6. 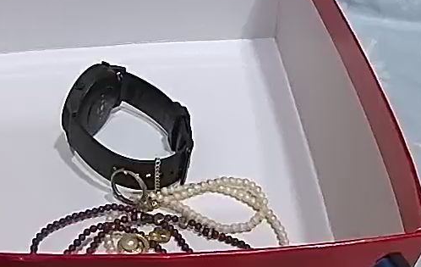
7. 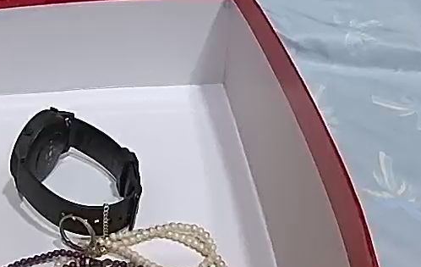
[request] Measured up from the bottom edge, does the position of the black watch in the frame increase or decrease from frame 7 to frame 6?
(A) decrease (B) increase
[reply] B
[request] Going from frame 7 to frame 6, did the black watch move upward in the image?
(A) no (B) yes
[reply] B
